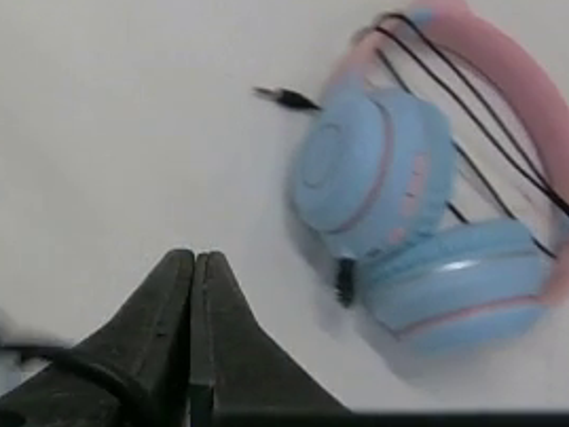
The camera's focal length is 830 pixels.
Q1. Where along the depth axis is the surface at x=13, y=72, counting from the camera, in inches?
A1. ~15.3 inches.

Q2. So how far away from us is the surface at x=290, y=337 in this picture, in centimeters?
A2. ~41.8 centimeters.

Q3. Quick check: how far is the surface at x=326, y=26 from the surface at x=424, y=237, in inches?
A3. ~6.1 inches.

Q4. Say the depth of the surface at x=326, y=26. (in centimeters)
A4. ~48.0 centimeters.

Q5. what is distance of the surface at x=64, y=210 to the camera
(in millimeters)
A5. ~382 millimeters.

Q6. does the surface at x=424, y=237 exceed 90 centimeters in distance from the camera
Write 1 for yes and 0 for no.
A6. 0

